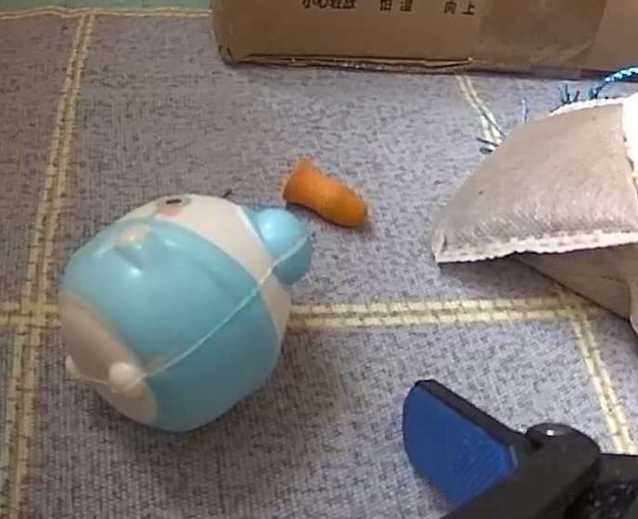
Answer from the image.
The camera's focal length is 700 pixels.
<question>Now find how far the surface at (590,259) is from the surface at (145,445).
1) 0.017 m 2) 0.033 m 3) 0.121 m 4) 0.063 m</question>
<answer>3) 0.121 m</answer>
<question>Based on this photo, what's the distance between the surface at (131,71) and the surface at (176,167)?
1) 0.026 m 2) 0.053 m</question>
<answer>2) 0.053 m</answer>
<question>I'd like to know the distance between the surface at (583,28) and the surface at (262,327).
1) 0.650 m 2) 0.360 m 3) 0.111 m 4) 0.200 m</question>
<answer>4) 0.200 m</answer>
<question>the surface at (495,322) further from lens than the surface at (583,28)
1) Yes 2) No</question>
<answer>2) No</answer>
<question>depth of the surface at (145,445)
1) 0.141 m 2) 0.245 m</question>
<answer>1) 0.141 m</answer>
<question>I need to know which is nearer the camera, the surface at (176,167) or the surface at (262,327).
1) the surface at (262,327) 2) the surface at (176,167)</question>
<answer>1) the surface at (262,327)</answer>
